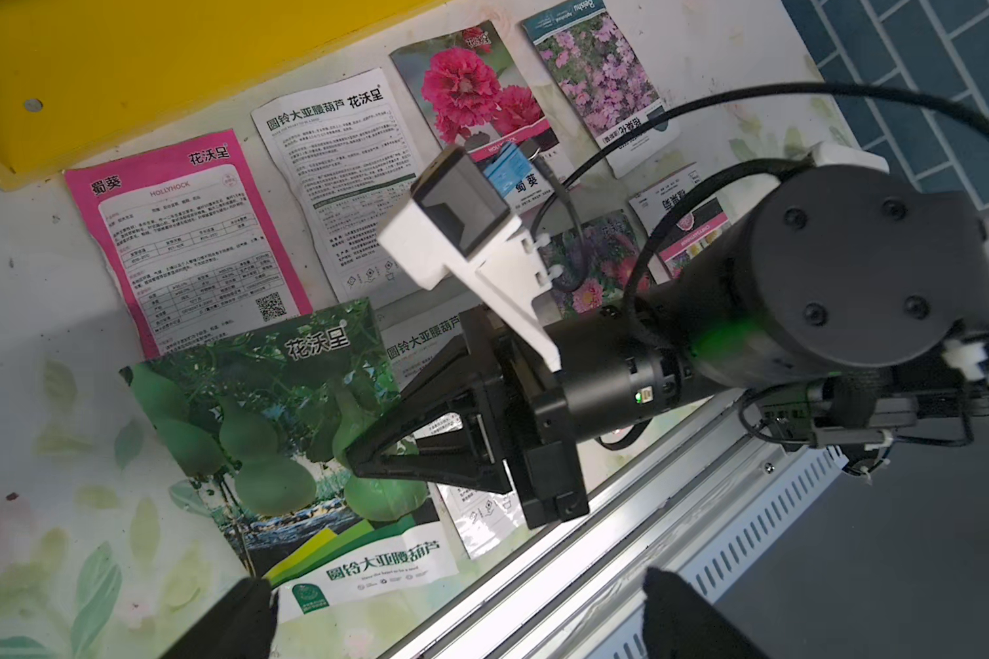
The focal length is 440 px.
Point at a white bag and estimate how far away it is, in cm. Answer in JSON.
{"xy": [345, 176], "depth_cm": 34.9}
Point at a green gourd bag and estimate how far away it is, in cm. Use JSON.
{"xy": [278, 427], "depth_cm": 18.8}
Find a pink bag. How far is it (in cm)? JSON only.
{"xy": [189, 237], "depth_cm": 30.7}
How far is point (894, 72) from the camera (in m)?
0.56
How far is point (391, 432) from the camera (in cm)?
18.9
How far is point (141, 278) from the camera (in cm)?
29.4
